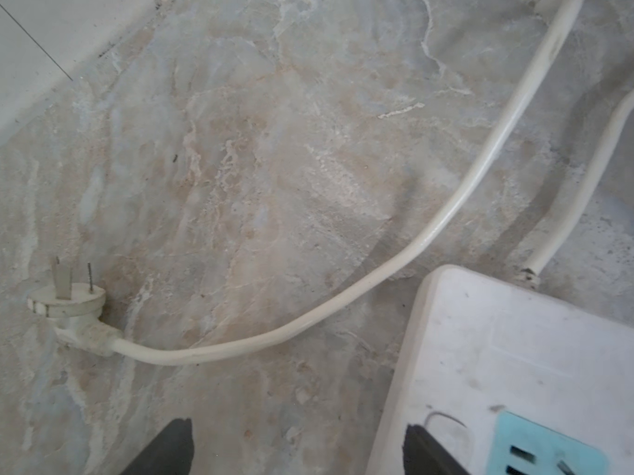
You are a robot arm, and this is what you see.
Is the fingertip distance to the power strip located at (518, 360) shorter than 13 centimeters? yes
